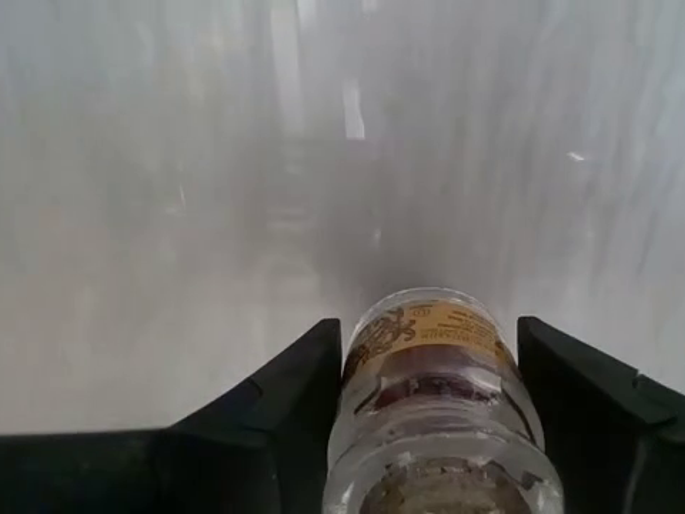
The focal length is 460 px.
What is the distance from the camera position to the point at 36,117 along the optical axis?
122mm

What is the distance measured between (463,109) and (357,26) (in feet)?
0.10

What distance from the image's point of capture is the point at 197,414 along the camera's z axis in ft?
0.21

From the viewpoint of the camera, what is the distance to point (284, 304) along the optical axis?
0.434 feet

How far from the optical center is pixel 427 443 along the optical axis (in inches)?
2.57

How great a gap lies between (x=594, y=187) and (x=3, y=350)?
0.581 feet

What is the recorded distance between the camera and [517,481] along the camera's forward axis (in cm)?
6.5

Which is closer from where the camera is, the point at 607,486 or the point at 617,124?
the point at 607,486

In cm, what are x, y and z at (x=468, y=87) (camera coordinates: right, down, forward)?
(2.9, -3.9, 10.4)

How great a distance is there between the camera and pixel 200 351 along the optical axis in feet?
0.47

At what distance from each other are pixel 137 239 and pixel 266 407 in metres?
0.08

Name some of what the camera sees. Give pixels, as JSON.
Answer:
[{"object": "small clear jar", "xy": [437, 407]}]

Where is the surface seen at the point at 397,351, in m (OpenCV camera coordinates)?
(0.010, 0.017, 0.084)

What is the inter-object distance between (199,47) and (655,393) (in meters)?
0.11

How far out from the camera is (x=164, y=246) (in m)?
0.13

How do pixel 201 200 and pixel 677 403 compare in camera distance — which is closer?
pixel 677 403

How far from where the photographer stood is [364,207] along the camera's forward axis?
118 millimetres

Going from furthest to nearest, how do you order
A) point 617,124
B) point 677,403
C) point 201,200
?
point 201,200, point 617,124, point 677,403
